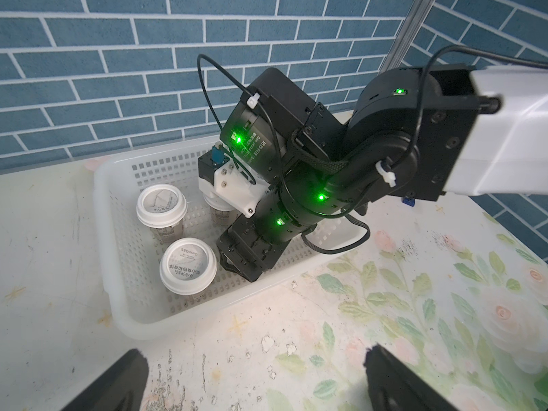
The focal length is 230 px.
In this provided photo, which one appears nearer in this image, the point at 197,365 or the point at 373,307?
the point at 197,365

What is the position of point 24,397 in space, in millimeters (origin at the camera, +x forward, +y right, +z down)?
(230, -291, 208)

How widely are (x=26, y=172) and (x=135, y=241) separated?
29.6 cm

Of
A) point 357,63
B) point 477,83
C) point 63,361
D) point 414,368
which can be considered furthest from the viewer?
point 357,63

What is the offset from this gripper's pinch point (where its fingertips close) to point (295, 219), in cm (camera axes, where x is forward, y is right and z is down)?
(13.2, 2.7, -4.2)

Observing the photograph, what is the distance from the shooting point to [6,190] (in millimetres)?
377

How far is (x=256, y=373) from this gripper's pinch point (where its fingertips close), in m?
0.259

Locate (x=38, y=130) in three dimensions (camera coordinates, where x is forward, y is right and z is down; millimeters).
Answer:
(413, -454, -136)

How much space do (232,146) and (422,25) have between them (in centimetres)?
78.1

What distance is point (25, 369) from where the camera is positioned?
0.244m

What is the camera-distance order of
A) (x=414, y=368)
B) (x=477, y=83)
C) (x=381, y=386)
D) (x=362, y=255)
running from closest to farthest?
(x=381, y=386), (x=477, y=83), (x=414, y=368), (x=362, y=255)

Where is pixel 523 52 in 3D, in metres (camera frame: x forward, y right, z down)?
(0.554, 0.524, -0.302)

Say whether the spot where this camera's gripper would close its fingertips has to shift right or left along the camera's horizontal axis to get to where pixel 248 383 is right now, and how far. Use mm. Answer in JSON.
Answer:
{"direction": "left", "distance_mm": 27}

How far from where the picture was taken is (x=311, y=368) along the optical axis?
317mm

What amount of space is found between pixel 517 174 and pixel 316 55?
1.946 feet

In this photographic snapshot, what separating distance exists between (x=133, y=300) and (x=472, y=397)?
19.18 inches

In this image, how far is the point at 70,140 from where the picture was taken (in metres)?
0.451

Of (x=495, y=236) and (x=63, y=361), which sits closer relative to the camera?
(x=63, y=361)

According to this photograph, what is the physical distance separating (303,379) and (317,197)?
10.02 inches

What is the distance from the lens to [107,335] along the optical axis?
0.284 metres

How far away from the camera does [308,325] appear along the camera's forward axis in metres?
0.350

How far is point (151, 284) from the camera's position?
32.1cm

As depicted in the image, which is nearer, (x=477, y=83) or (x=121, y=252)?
(x=477, y=83)

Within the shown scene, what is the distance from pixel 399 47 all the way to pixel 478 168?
762mm

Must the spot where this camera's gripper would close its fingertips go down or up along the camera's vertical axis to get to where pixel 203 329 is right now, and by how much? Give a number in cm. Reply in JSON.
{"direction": "down", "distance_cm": 11.1}

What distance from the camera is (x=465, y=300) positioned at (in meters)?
0.441

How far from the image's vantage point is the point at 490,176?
0.145 m
